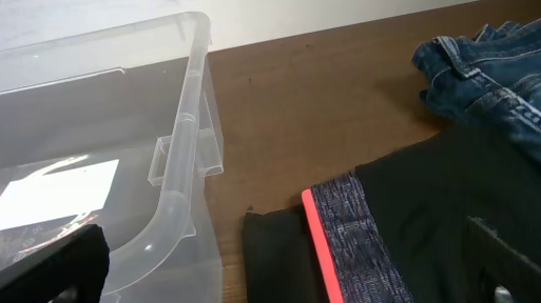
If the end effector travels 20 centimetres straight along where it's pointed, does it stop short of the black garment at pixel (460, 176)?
No.

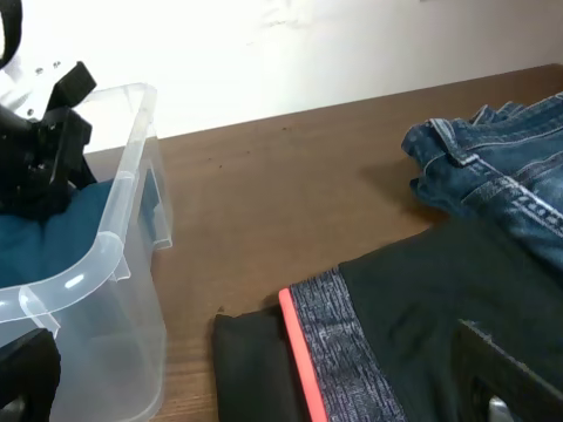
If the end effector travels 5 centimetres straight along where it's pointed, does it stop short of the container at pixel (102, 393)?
Yes.

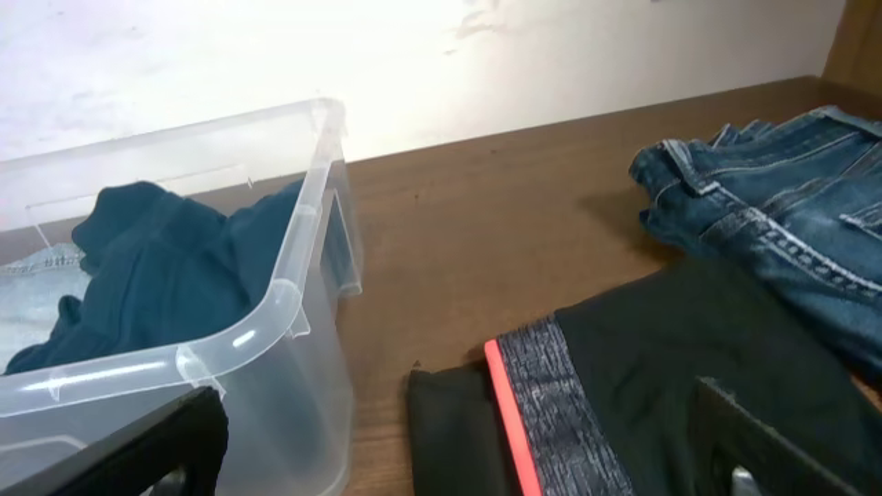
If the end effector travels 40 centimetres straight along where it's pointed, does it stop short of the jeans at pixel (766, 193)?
No.

